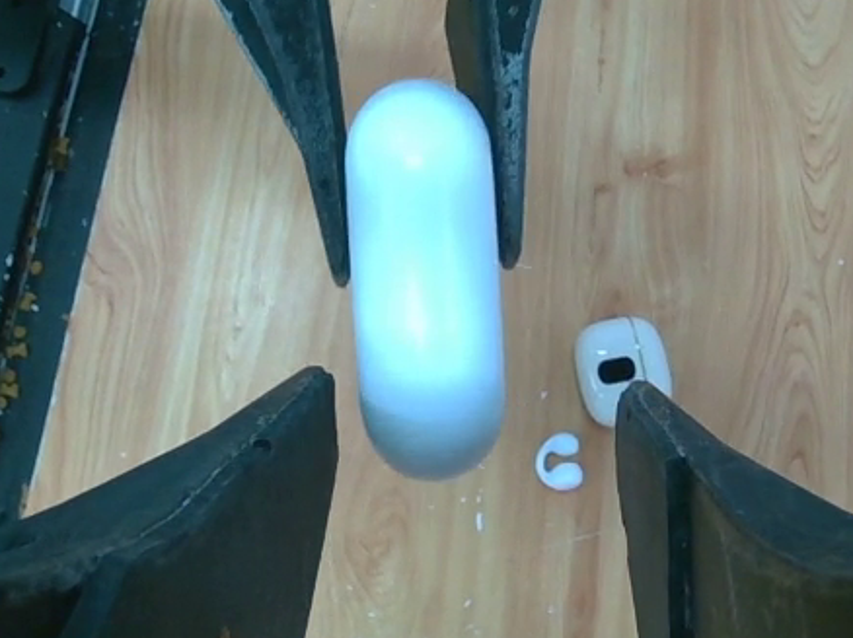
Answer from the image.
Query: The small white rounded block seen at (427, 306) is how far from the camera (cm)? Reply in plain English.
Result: Close to 13.0cm.
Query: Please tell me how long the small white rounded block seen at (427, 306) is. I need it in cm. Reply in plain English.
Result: Approximately 6.5cm.
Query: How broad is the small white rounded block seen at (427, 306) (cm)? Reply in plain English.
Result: It measures about 2.4cm.
